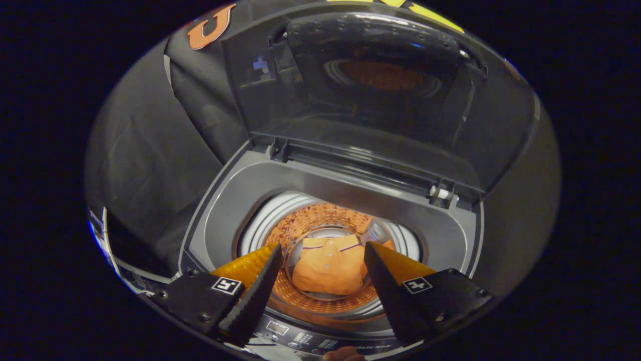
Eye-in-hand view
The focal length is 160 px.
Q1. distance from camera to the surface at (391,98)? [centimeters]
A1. It's roughly 13 cm from the lens.

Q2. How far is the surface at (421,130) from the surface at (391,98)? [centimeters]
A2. I'd say 5 cm.

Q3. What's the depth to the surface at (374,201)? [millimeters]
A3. 203 mm, roughly.

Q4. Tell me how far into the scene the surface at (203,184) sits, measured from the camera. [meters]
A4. Somewhere near 0.82 m.

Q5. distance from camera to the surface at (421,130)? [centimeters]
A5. About 14 cm.

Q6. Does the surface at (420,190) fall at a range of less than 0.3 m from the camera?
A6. yes

